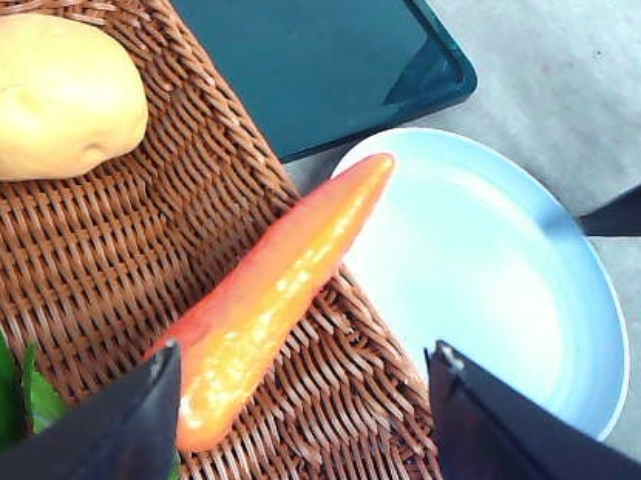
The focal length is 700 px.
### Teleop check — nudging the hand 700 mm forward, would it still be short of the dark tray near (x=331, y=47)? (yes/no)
no

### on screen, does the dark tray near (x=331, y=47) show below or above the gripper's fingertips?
above

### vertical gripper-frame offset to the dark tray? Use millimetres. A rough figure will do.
20 mm up

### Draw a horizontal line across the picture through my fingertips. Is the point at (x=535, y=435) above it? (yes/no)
no

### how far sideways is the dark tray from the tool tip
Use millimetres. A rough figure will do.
16 mm to the right

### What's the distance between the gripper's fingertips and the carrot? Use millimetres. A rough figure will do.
around 118 mm

